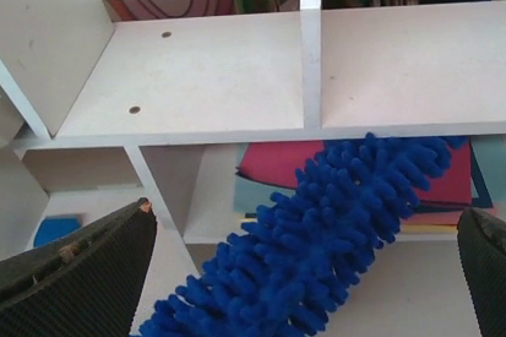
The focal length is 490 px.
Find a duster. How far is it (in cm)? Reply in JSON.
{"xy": [288, 288], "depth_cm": 25.8}
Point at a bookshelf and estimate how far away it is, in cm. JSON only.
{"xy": [435, 61], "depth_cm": 35.7}
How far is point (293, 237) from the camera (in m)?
0.272
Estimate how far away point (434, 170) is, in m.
0.315
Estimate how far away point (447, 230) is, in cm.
40.4
